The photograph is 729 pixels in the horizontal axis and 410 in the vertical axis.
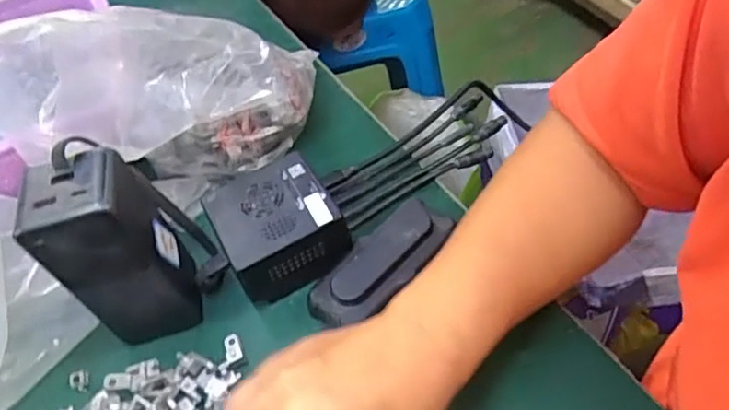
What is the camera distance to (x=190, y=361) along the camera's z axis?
381mm

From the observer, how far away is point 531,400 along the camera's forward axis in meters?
0.343

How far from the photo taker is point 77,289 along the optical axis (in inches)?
13.88

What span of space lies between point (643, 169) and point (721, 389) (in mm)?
107

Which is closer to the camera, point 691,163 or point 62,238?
point 691,163

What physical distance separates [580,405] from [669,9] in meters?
0.217

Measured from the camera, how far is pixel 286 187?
1.329 feet

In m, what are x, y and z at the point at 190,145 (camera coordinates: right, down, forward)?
(-0.131, -0.045, 0.454)

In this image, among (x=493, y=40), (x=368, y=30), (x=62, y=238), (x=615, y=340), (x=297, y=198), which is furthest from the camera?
(x=493, y=40)

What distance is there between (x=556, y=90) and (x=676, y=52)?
9.7 centimetres

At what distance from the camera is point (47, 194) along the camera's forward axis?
31.8cm

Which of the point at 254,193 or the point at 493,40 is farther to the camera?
the point at 493,40

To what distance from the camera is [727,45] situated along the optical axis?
0.214 m

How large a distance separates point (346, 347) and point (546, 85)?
50.0cm

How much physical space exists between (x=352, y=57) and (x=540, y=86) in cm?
43.1

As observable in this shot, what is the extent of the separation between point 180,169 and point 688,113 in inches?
14.01

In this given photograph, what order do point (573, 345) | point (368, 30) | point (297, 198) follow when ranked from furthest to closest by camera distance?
point (368, 30) → point (297, 198) → point (573, 345)

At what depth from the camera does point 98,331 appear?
0.404 m

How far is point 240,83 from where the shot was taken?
44.3 cm

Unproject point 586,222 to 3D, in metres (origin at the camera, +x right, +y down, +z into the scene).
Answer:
(0.118, 0.009, 0.317)

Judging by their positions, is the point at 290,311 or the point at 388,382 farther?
the point at 290,311

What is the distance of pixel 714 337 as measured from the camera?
0.233m

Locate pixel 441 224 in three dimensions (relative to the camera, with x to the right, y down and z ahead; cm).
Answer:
(5.1, 1.3, 39.9)
